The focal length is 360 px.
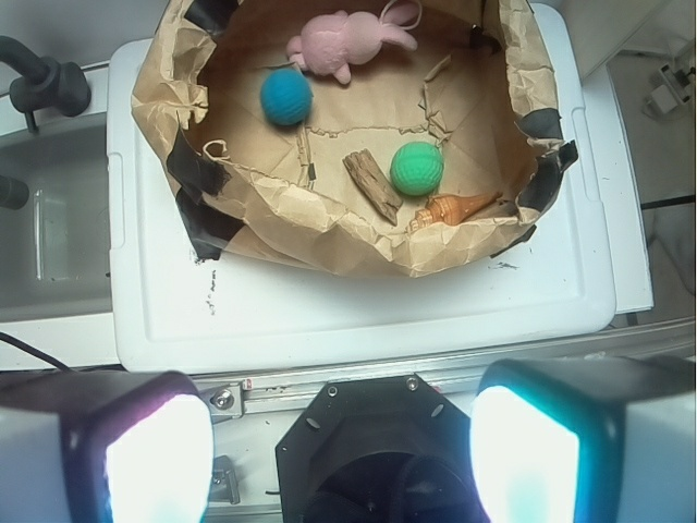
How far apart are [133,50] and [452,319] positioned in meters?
0.375

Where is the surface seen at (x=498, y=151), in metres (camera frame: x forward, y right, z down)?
(0.291, 0.138, -0.095)

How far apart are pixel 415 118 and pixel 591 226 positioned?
17.8 centimetres

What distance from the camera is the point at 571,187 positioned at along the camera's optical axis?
0.300m

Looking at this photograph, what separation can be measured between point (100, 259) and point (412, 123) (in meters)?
0.303

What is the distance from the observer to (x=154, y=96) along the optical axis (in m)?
0.207

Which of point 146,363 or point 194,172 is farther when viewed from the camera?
point 146,363

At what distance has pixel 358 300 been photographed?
0.970ft

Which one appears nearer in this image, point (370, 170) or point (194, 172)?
point (194, 172)

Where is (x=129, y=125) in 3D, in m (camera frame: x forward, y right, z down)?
(0.310, -0.180, -0.126)

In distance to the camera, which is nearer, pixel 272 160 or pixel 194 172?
pixel 194 172

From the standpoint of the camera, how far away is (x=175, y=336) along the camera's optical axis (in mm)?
295

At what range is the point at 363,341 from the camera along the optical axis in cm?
29.3

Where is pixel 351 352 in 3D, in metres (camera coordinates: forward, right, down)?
(0.293, 0.016, 0.070)

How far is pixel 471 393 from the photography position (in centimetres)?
29.3

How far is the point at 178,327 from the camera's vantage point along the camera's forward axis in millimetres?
296

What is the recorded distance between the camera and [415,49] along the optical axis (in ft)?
0.923

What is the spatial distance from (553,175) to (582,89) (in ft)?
0.622

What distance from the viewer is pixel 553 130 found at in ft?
0.628

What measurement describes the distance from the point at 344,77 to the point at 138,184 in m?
0.199

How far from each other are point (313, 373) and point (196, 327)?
0.340 feet
